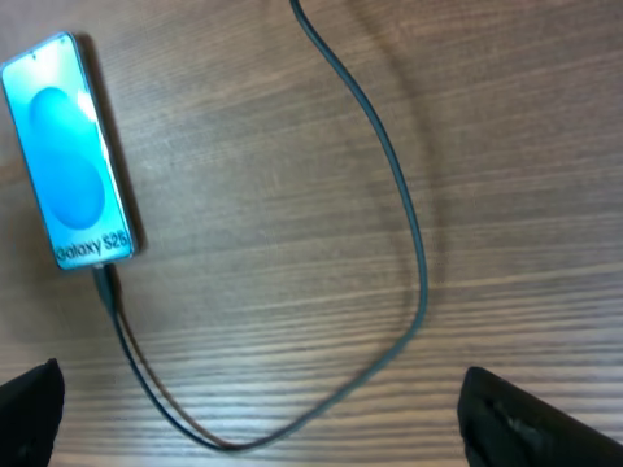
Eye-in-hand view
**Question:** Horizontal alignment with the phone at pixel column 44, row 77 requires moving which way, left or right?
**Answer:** Left

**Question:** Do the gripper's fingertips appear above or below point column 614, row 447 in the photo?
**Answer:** Above

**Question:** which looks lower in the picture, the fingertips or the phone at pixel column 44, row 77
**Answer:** The fingertips

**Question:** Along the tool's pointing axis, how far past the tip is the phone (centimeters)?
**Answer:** 21.3 cm

